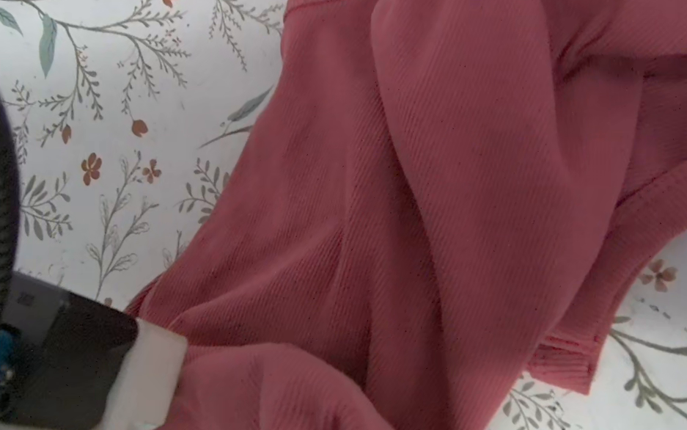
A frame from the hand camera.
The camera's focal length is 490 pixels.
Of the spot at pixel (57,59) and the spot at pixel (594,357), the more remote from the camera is the spot at pixel (57,59).
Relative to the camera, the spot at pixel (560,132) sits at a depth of 18 cm.
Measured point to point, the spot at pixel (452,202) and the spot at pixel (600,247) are 5 cm apart.
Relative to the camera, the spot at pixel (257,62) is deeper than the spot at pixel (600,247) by 8 cm.
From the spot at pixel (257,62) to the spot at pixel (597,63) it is 16 cm.
